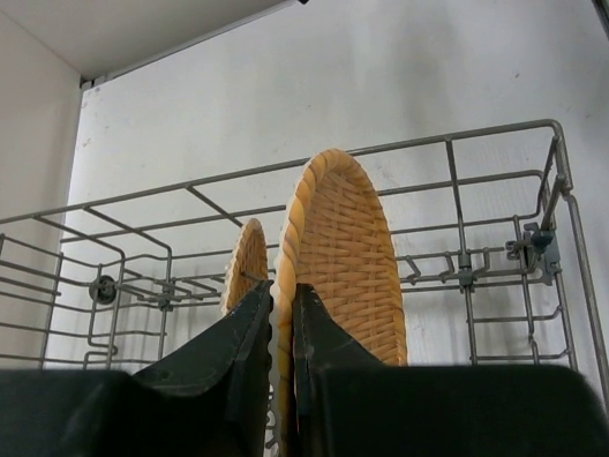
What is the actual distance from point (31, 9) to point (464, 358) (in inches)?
29.01

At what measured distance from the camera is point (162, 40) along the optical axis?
0.732 m

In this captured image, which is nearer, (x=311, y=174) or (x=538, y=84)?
(x=311, y=174)

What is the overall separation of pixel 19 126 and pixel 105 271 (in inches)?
10.01

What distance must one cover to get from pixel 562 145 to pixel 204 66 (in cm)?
52.8

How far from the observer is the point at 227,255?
0.522 metres

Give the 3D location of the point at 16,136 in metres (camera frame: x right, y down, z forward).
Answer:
(-0.403, -0.128, 0.633)

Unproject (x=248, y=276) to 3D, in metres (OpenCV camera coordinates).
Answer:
(-0.041, 0.036, 0.334)

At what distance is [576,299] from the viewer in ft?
1.205

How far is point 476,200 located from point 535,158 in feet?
0.218

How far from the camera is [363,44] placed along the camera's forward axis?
0.556 metres

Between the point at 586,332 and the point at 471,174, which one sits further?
the point at 471,174

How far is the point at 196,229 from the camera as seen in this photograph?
0.554m

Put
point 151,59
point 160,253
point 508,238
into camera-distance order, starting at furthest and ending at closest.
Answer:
point 151,59, point 160,253, point 508,238

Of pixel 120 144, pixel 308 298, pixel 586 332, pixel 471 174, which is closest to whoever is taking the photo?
pixel 308 298

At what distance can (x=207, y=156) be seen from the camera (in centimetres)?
58.9

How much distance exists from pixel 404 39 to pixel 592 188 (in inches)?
10.68

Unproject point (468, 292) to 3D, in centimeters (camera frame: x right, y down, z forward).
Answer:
(13.3, 5.2, 36.2)

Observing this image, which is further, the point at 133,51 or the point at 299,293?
the point at 133,51

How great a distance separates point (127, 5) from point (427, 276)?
58.4 centimetres

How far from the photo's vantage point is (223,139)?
0.589 meters

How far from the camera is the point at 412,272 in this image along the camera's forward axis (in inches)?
16.76

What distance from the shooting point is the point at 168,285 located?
48.2cm
